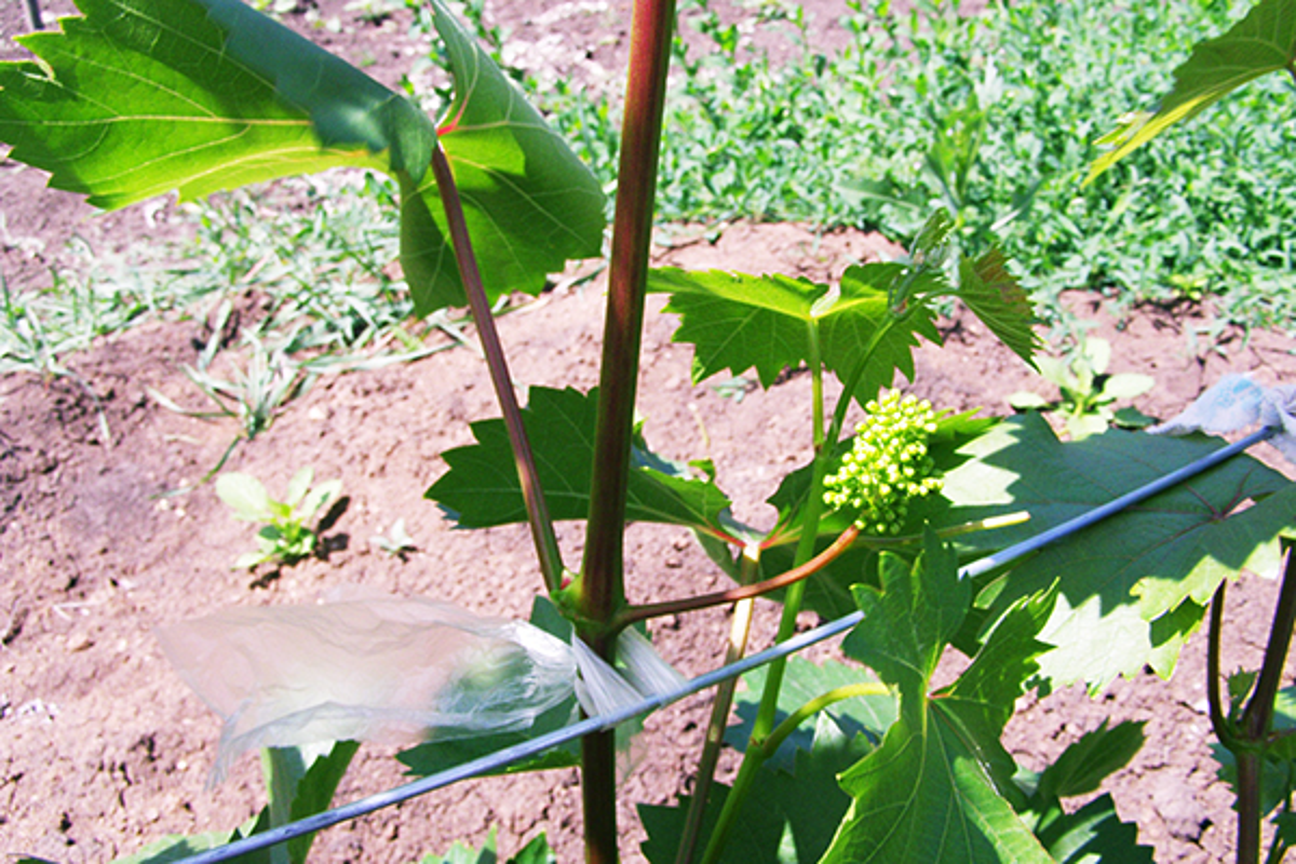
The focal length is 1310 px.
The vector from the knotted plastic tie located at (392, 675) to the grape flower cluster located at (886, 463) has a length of 129 millimetres.
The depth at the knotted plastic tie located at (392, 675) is 317 millimetres.
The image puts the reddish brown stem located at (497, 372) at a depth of 326 millimetres.
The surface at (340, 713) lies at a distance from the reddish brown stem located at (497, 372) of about 89 millimetres.
